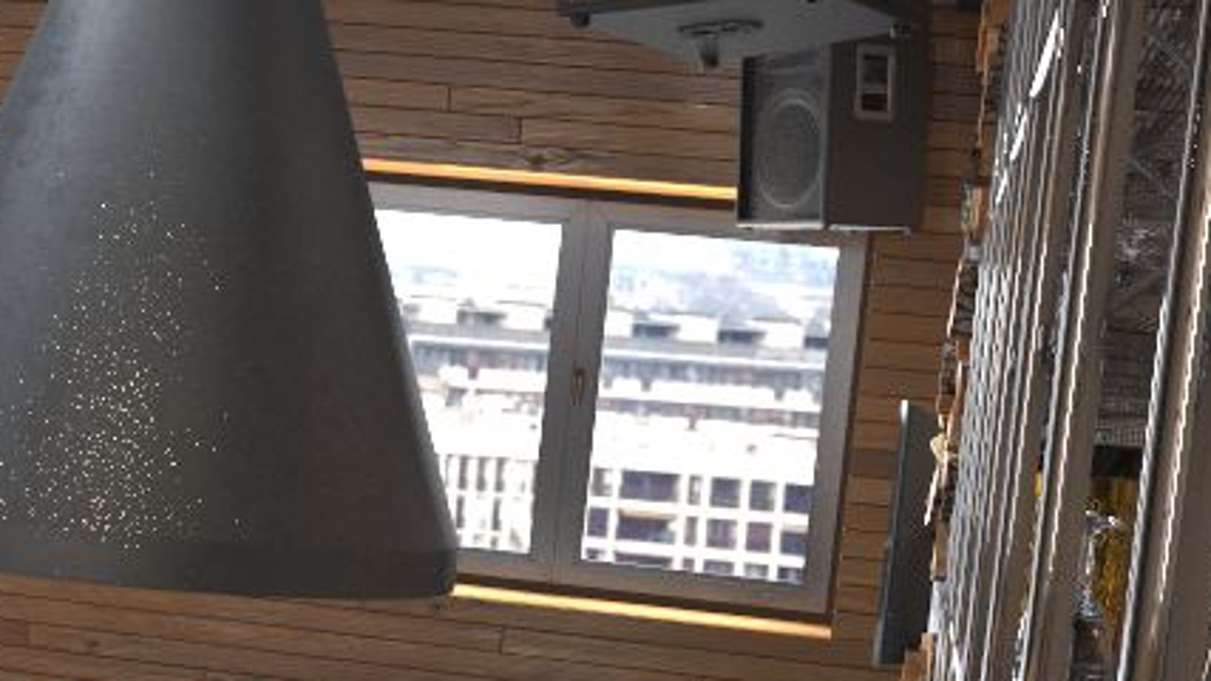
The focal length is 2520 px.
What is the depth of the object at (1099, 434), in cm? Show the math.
Edges: (939, 423), (1140, 425)
Actual span ≈ 32.2 cm
Span in pixels = √((1140 - 939)² + (425 - 423)²) = 201 px
Distance from the camera = focal length × actual span / span in pixels = 2520 × 32.2 / 201 = 403.7 cm
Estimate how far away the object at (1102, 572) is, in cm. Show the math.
Edges: (1114, 475), (1094, 660)
Actual span ≈ 21.7 cm
Span in pixels = √((1114 - 1094)² + (660 - 475)²) = 186 px
Distance from the camera = focal length × actual span / span in pixels = 2520 × 21.7 / 186 = 294.0 cm
